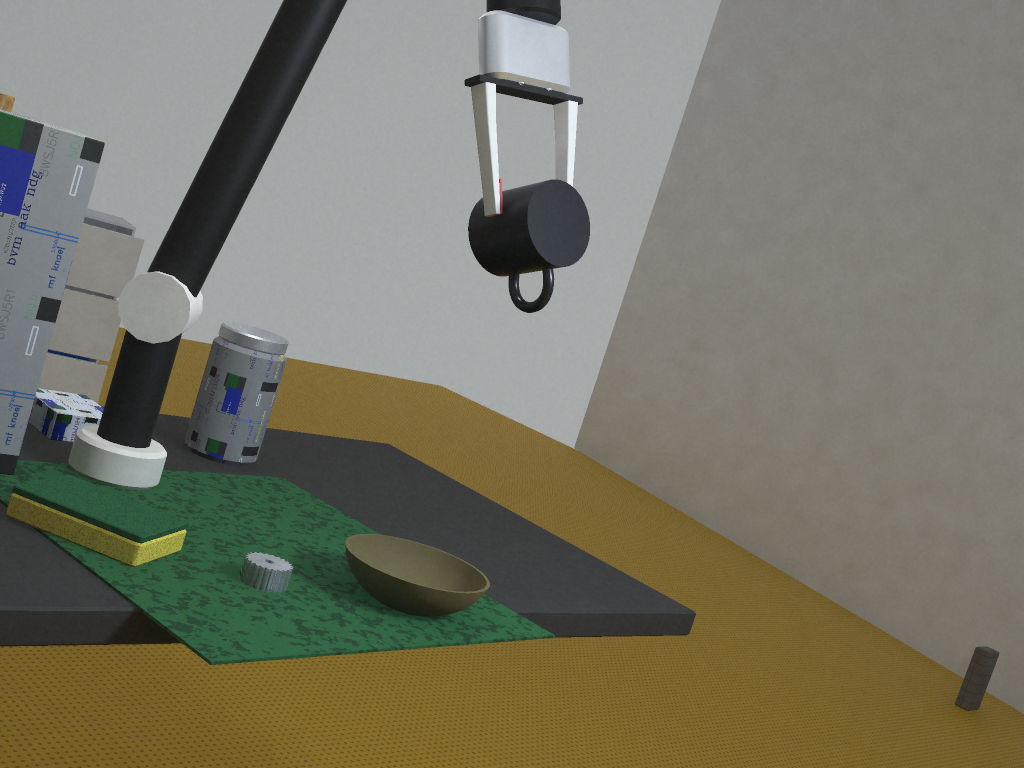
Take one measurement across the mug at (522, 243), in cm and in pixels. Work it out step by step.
Physical size ≈ 10.7 cm
Endpoints: (489, 272), (579, 195)
Size in pixels = √((579 - 489)² + (272 - 195)²) = 118 px
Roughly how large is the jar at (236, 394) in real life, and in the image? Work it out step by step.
Physical size ≈ 14.4 cm
Endpoints: (217, 461), (256, 328)
Size in pixels = √((256 - 217)² + (461 - 328)²) = 139 px
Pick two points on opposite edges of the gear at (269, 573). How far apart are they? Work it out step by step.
Physical size ≈ 3.8 cm
Endpoints: (242, 565), (289, 579)
Size in pixels = √((289 - 242)² + (579 - 565)²) = 49 px
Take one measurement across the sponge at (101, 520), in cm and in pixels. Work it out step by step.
Physical size ≈ 13.0 cm
Endpoints: (14, 486), (177, 551)
Size in pixels = √((177 - 14)² + (551 - 486)²) = 175 px
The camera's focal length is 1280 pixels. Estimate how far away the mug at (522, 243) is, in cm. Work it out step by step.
Depth = focal length · physical size / size in pixels = 1280 · 10.7 / 118 = 116.1 cm
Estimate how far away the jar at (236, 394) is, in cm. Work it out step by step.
Depth = focal length · physical size / size in pixels = 1280 · 14.4 / 139 = 132.6 cm
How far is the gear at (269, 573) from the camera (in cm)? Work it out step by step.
Depth = focal length · physical size / size in pixels = 1280 · 3.8 / 49 = 99.3 cm
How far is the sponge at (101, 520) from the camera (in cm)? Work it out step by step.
Depth = focal length · physical size / size in pixels = 1280 · 13.0 / 175 = 95.1 cm
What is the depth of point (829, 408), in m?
5.224
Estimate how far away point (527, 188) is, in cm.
112.1
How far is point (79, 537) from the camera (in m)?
0.949
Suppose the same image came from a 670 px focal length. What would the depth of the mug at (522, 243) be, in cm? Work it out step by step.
Depth = focal length · physical size / size in pixels = 670 · 10.7 / 118 = 60.8 cm
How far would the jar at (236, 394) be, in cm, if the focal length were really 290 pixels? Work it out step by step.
Depth = focal length · physical size / size in pixels = 290 · 14.4 / 139 = 30.0 cm
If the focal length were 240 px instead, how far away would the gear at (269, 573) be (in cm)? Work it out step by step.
Depth = focal length · physical size / size in pixels = 240 · 3.8 / 49 = 18.6 cm
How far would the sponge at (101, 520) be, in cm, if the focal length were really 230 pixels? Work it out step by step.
Depth = focal length · physical size / size in pixels = 230 · 13.0 / 175 = 17.1 cm
